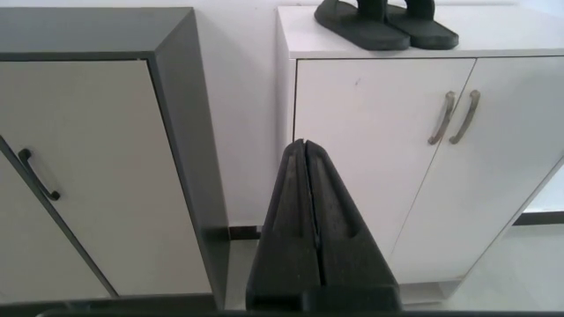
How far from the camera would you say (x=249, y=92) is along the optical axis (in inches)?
23.39

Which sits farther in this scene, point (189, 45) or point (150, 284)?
point (150, 284)

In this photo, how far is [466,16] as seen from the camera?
17.29 inches

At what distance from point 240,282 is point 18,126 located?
65.2 cm

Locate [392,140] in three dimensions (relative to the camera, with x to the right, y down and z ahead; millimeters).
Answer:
(162, -32, 420)

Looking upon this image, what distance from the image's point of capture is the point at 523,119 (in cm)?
40.9

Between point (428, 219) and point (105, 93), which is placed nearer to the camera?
point (105, 93)

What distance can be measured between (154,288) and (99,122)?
1.451 ft

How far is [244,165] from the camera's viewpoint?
726 millimetres

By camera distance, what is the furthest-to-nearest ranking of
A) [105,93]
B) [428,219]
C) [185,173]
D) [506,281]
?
[506,281], [428,219], [185,173], [105,93]

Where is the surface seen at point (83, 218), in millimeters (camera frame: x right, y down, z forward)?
(-338, 96, 487)

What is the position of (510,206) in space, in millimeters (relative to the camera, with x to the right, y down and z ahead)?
(438, 84, 544)

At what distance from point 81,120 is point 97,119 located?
0.065ft

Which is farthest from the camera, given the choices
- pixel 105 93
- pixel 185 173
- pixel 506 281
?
pixel 506 281

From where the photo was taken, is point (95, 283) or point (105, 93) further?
point (95, 283)

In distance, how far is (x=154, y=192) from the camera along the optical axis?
45.7 cm

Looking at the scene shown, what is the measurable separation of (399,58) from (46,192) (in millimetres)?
538

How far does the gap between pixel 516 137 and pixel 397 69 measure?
246 millimetres

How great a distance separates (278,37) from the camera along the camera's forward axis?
0.489 metres

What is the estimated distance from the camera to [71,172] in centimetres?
42.1

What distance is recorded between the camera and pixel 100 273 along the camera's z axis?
592mm

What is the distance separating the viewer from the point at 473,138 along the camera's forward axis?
0.427 metres

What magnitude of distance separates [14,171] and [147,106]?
0.774 ft
